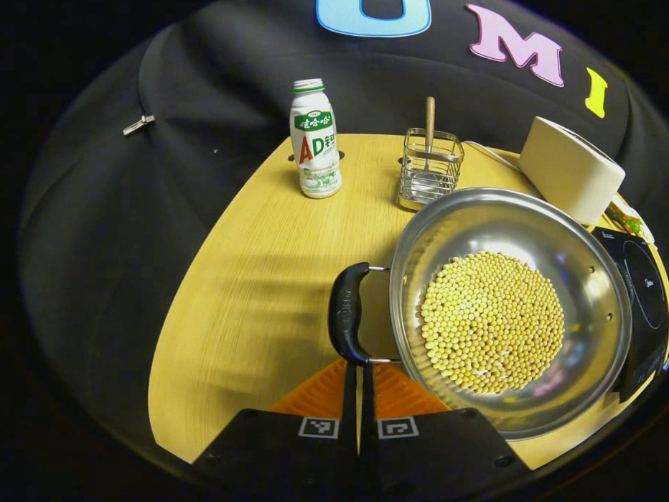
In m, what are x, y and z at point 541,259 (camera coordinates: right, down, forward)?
(0.249, 0.011, 0.197)

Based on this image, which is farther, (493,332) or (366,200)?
(366,200)

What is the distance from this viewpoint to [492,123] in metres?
0.462

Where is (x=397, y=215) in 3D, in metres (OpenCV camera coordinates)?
(0.082, -0.054, 0.296)

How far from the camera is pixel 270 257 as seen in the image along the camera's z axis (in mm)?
265

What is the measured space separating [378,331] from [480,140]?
0.690 meters

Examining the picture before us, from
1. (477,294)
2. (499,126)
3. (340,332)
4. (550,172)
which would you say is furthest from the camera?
(499,126)

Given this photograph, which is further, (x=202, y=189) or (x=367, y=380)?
(x=202, y=189)

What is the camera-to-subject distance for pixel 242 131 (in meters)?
0.531

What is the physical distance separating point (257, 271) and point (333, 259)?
0.088 m

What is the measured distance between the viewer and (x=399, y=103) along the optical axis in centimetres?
48.3

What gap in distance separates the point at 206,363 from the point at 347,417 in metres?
0.179

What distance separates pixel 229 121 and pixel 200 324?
0.587 metres

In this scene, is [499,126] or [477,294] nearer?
[477,294]

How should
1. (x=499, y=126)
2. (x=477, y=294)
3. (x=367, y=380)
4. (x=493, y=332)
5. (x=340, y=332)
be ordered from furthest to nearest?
(x=499, y=126), (x=477, y=294), (x=493, y=332), (x=340, y=332), (x=367, y=380)

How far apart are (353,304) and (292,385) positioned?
11.0 centimetres

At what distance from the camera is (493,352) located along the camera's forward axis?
0.513 ft

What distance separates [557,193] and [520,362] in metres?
0.341

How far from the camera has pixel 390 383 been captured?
4.00 inches

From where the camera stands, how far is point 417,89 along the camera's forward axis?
0.435 meters

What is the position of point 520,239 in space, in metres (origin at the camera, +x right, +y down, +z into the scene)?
(0.218, -0.017, 0.209)

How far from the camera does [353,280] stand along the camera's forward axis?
15.0 cm

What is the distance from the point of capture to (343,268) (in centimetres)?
24.7
